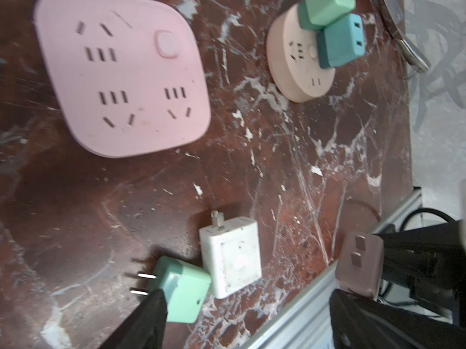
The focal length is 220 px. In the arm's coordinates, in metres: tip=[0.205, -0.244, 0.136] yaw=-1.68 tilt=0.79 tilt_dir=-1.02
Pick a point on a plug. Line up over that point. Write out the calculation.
Plug: pixel (229, 239)
Spot straight below the gripper: (159, 238)
Gap right in the image ≈ 0.052 m
Gap up in the image ≈ -0.002 m
Image right, in the arm's axes = (cos(yaw), sin(yaw)) = (cos(-1.68), sin(-1.68)) = (-0.109, -0.994)
Image up, in the arm's axes = (-sin(yaw), cos(yaw)) = (0.994, -0.109)
Move = gap right × image right + gap up × image up = 0.052 × (-0.109, -0.994) + (-0.002) × (0.994, -0.109) = (-0.008, -0.051) m
Target = tip + move = (0.205, -0.244) + (-0.008, -0.051) = (0.197, -0.295) m
Length of the move = √((-0.008)² + (-0.051)²) = 0.052 m
Lined up already (within 0.02 m)? 0.052 ≥ 0.02, so no
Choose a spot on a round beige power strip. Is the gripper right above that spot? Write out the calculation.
Round beige power strip: pixel (304, 82)
Spot straight below the gripper: (159, 238)
Gap right in the image ≈ 0.156 m
Gap up in the image ≈ 0.157 m
Image right, in the arm's axes = (cos(yaw), sin(yaw)) = (cos(-1.68), sin(-1.68)) = (-0.109, -0.994)
Image up, in the arm's axes = (-sin(yaw), cos(yaw)) = (0.994, -0.109)
Move = gap right × image right + gap up × image up = 0.156 × (-0.109, -0.994) + 0.157 × (0.994, -0.109) = (0.139, -0.172) m
Target = tip + move = (0.205, -0.244) + (0.139, -0.172) = (0.344, -0.416) m
Length of the move = √(0.139² + (-0.172)²) = 0.221 m
Lined up (within 0.02 m)? 0.221 ≥ 0.02, so no
